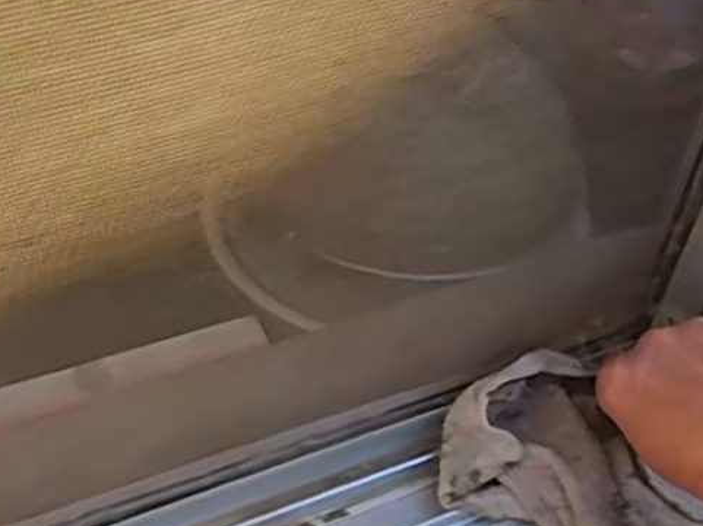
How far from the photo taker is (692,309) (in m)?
0.463

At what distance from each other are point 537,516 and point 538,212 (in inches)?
16.88

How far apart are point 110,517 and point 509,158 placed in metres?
0.500

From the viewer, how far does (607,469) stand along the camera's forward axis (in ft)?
1.500

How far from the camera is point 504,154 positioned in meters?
0.806

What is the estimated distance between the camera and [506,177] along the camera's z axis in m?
0.814

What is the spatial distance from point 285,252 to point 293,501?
0.344 m

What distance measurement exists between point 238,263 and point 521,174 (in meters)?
0.256

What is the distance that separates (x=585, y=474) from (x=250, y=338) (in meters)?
0.227

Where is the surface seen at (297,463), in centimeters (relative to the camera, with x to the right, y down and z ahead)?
(-2.8, 10.3, 46.8)

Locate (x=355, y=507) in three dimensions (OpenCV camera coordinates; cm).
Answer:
(0.2, 12.3, 45.9)

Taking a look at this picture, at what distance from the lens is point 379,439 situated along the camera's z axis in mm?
477

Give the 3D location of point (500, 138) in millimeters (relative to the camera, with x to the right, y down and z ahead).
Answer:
(127, -105, 799)

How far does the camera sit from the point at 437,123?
78.9 cm

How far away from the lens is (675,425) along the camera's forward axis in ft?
1.247

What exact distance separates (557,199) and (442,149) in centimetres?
11.9

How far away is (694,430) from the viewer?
372 mm

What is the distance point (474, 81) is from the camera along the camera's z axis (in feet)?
2.526
